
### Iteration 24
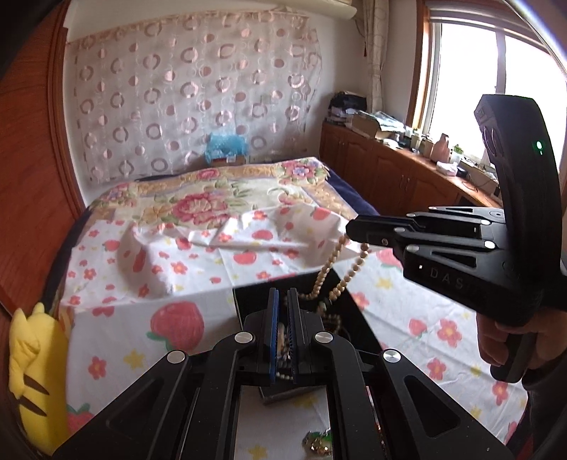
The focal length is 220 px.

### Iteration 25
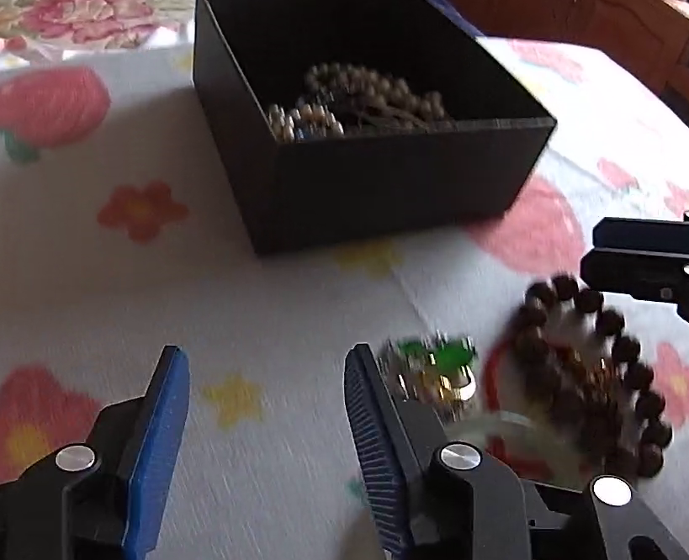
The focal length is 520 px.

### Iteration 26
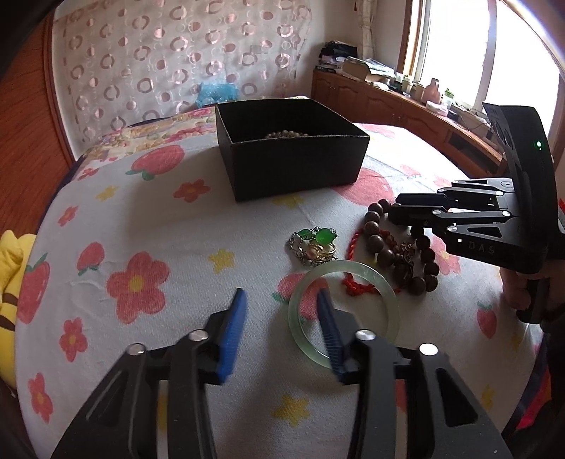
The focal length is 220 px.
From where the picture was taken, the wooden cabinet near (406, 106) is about 105.6 cm away.
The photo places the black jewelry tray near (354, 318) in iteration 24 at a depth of 22.9 cm.
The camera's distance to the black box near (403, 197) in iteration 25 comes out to 19.5 cm.
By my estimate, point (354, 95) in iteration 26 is 142.7 cm from the camera.
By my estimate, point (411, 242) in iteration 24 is 11.5 cm from the camera.
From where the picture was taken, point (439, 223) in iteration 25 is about 22.1 cm away.
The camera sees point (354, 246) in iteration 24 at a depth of 64.8 cm.
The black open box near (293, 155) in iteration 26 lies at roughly 16.4 cm from the camera.
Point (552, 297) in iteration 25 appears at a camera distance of 20.4 cm.
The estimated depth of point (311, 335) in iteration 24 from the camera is 8.7 cm.
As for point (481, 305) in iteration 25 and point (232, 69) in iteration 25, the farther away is point (481, 305) in iteration 25.
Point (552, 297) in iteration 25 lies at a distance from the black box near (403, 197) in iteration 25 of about 7.6 cm.
